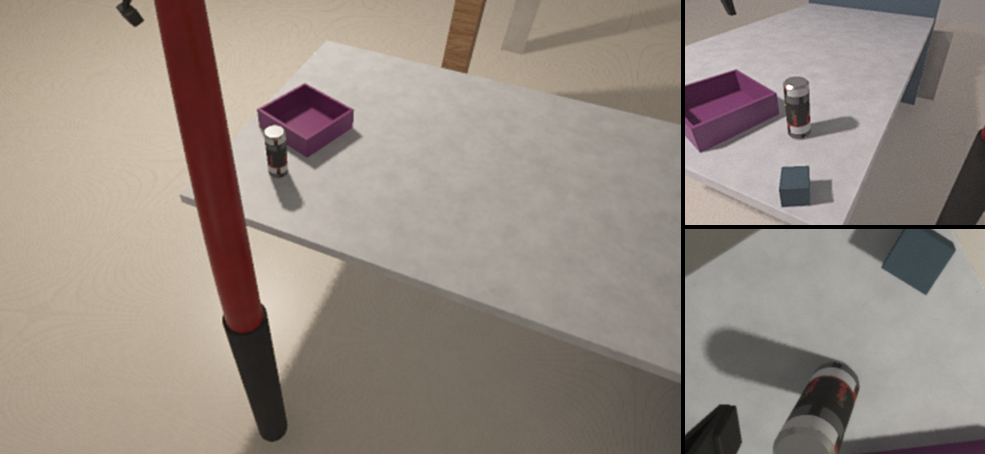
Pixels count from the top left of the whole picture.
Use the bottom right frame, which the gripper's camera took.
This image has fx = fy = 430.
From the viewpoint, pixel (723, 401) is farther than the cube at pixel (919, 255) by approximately 15.5 cm.
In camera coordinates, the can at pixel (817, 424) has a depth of 36.1 cm.
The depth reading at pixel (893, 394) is 47.5 cm.
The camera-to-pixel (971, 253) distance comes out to 102.3 cm.
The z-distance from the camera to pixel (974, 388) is 45.3 cm.
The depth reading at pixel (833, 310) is 45.3 cm.
